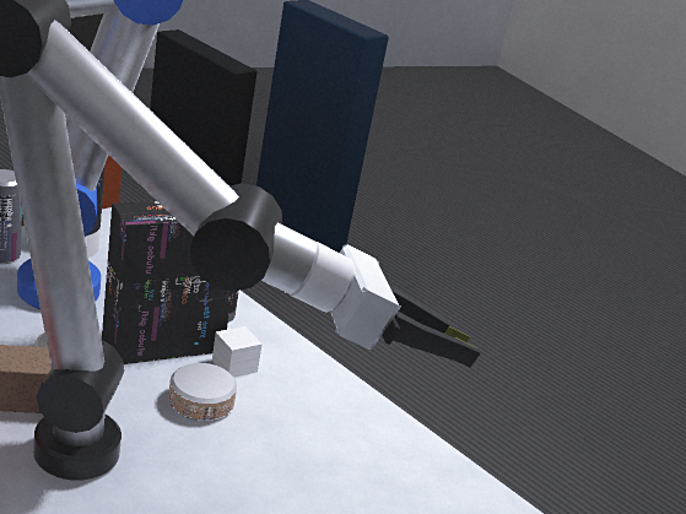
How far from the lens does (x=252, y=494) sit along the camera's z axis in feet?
3.90

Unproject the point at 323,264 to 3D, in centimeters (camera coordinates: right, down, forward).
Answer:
(-1.9, 0.7, 98.9)

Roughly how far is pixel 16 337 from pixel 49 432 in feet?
0.82

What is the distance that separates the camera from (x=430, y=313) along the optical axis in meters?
1.08

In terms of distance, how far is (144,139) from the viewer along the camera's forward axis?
95.1 cm

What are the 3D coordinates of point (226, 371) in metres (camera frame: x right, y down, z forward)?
(-0.150, 0.147, 1.337)

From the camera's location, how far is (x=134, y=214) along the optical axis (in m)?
1.29

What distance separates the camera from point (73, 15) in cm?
126.7

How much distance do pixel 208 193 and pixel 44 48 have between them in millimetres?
198

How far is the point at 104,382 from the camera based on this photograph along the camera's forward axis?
112.4 cm

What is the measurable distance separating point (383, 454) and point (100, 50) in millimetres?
622

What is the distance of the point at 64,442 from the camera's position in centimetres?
115.3

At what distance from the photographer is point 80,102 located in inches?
37.35

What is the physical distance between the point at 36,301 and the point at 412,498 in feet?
1.95

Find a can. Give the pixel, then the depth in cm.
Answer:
(1, 217), 149.6 cm
